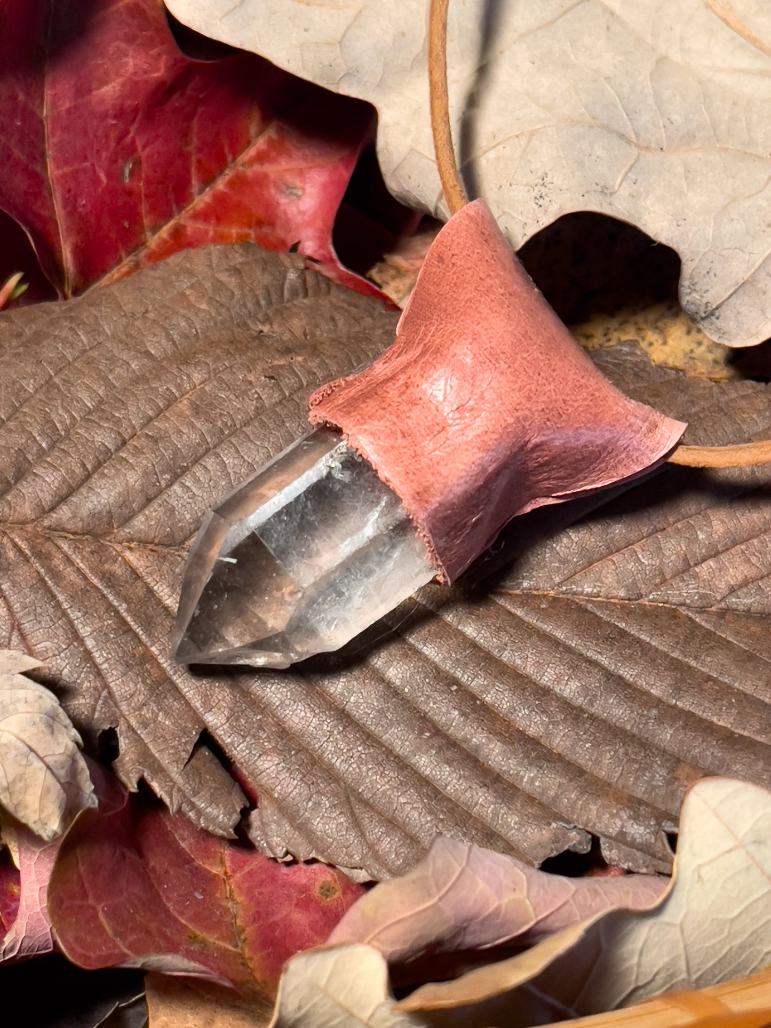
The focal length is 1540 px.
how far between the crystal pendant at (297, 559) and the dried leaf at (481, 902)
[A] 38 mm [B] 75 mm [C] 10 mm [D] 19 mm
A
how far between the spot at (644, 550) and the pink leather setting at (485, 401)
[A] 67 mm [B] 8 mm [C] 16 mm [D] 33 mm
D
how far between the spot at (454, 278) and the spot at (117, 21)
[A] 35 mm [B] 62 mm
B
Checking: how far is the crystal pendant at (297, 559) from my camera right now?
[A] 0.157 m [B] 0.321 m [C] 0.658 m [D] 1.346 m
A
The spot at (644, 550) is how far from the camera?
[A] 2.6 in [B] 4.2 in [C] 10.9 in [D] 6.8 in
D
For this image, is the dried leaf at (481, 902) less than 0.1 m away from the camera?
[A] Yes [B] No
B
